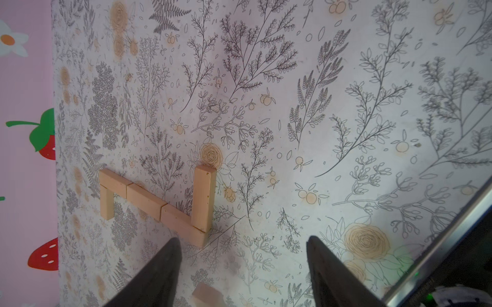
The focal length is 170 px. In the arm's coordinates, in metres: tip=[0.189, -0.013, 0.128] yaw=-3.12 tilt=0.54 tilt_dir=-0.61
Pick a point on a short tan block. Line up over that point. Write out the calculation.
Short tan block: at (106, 194)
Going straight down, the gripper lands at: (289, 180)
Offset right in the image ~ -0.372 m
Offset up in the image ~ -0.078 m
Image right, in the arm's axes = (cos(yaw), sin(yaw)) = (cos(-3.12), sin(-3.12)) = (-1.000, -0.022)
Image up, in the arm's axes = (-sin(yaw), cos(yaw)) = (0.022, -1.000)
Move = offset right * image right + offset up * image up = -0.372 * (-1.000, -0.022) + (-0.078) * (0.022, -1.000) = (0.370, 0.086) m
New position = tip + move = (0.189, -0.013) + (0.370, 0.086) = (0.559, 0.073) m
Length of the move = sqrt(0.370**2 + 0.086**2) = 0.380 m
Lined up before moving (within 0.02 m)? 0.380 >= 0.02, so no
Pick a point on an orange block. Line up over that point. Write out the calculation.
Orange block: at (176, 221)
Going straight down, the gripper lands at: (289, 180)
Offset right in the image ~ -0.173 m
Offset up in the image ~ -0.085 m
Image right, in the arm's axes = (cos(yaw), sin(yaw)) = (cos(-3.12), sin(-3.12)) = (-1.000, -0.022)
Image up, in the arm's axes = (-sin(yaw), cos(yaw)) = (0.022, -1.000)
Move = offset right * image right + offset up * image up = -0.173 * (-1.000, -0.022) + (-0.085) * (0.022, -1.000) = (0.171, 0.089) m
New position = tip + move = (0.189, -0.013) + (0.171, 0.089) = (0.360, 0.076) m
Length of the move = sqrt(0.171**2 + 0.089**2) = 0.193 m
Lined up before moving (within 0.02 m)? 0.193 >= 0.02, so no
